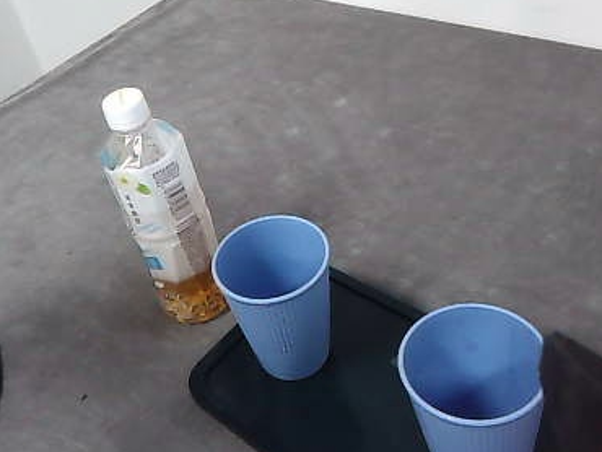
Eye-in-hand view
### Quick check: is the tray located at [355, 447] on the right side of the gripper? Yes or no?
Yes

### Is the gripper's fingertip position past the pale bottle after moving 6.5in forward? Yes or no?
No

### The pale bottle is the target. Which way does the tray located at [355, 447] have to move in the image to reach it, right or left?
Left

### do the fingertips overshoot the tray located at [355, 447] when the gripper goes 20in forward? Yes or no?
Yes

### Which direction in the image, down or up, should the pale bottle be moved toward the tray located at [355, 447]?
Down

